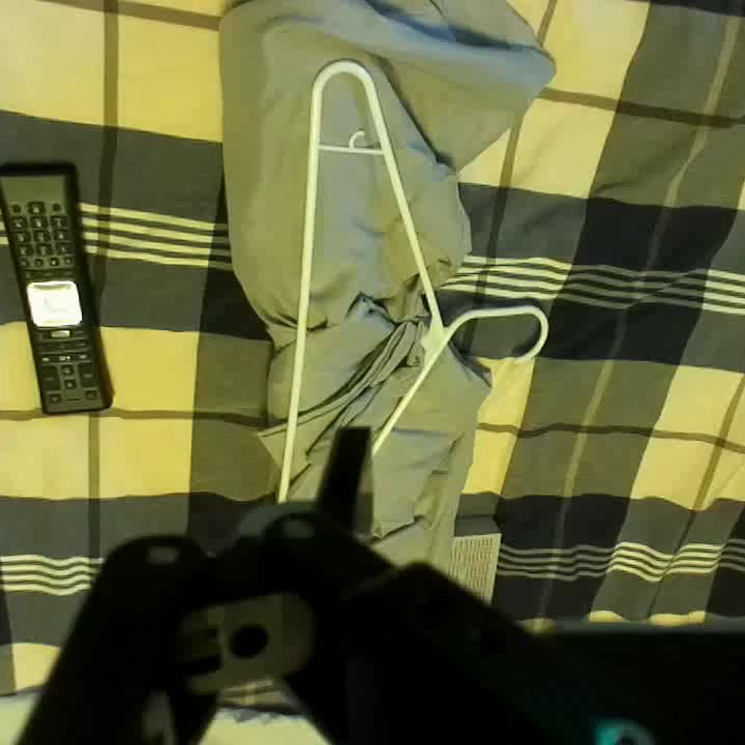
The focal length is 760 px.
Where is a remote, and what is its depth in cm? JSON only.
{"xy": [34, 187], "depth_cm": 52.8}
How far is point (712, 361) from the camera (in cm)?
74.2
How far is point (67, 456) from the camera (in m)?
0.634
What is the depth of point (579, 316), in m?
0.685
